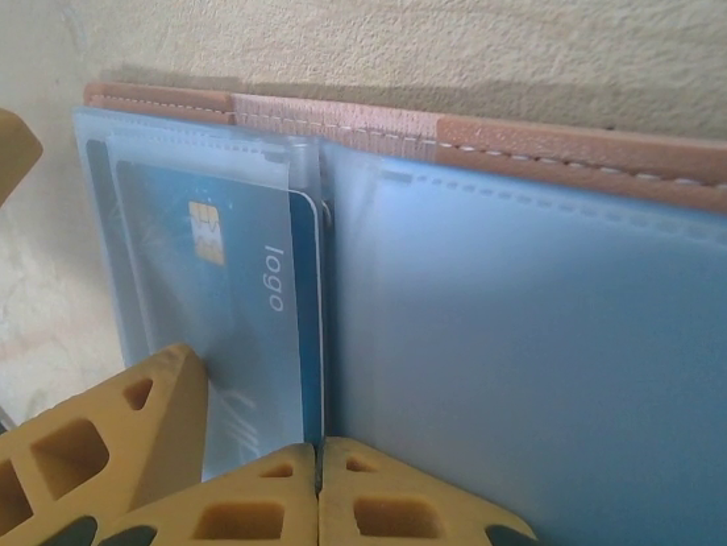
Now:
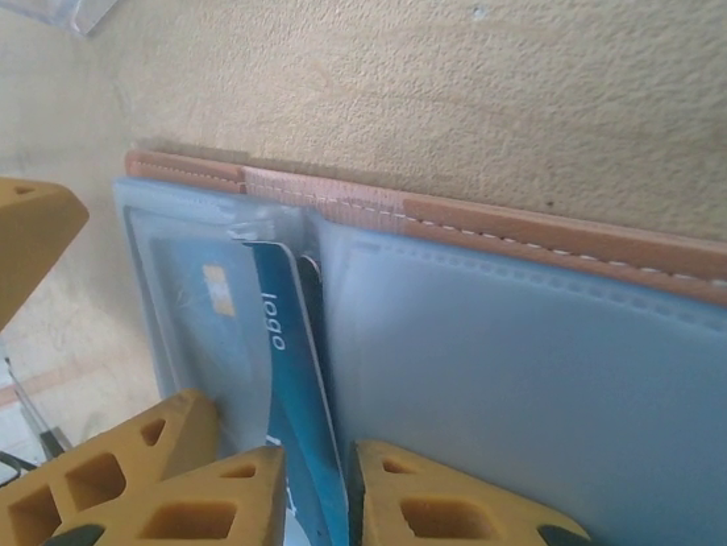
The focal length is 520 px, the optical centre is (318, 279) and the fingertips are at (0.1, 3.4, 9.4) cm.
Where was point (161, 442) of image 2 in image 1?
[149, 406]
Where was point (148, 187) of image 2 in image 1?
[117, 117]
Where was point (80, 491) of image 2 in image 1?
[52, 466]
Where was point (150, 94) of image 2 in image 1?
[111, 23]
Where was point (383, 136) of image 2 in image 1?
[402, 58]
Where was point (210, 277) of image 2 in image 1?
[197, 216]
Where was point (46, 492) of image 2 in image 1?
[7, 468]
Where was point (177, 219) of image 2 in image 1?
[153, 153]
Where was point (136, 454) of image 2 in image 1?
[119, 420]
